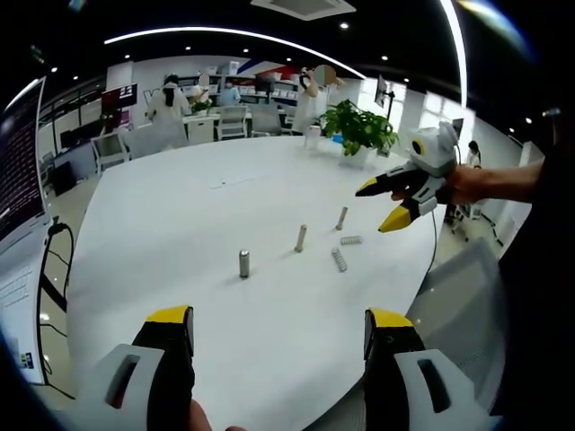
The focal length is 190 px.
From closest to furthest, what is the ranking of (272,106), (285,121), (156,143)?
(156,143) < (272,106) < (285,121)

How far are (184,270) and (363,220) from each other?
0.445m

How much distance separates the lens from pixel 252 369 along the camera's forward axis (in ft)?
0.601

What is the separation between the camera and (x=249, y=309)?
0.256 m

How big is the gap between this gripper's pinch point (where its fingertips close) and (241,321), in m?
0.158

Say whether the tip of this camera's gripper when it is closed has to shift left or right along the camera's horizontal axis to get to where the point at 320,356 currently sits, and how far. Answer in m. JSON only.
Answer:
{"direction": "right", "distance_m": 0.046}

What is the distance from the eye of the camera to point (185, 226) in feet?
1.268

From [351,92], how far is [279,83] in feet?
7.663

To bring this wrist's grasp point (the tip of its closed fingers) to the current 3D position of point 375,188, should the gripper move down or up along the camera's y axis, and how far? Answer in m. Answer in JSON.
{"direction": "up", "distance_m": 0.118}

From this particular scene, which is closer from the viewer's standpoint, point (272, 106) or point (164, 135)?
point (164, 135)

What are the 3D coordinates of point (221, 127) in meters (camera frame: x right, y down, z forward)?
(-0.968, -1.527, 2.611)

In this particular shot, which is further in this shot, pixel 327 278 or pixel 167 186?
pixel 167 186

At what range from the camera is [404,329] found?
2.91 inches

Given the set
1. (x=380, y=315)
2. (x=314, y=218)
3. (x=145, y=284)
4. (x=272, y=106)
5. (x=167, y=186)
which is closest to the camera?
(x=380, y=315)

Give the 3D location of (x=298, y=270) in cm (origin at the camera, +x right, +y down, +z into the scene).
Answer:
(2.8, 8.2, 32.7)

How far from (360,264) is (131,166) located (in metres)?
1.013

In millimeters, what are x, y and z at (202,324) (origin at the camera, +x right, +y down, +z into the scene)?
(-113, 141, 223)

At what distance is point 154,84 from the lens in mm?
3170

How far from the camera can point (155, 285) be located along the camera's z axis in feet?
0.837

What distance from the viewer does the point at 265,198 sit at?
0.520 meters

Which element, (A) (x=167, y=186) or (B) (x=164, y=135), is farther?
(B) (x=164, y=135)

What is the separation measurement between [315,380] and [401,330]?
17.5 cm

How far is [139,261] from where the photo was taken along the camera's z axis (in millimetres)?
286

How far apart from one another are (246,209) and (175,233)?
18.2 cm

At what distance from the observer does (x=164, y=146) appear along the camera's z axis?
101.8 centimetres

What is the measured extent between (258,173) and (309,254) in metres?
0.405

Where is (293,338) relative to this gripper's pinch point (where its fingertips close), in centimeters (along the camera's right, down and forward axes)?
(1.1, 9.7, 11.1)
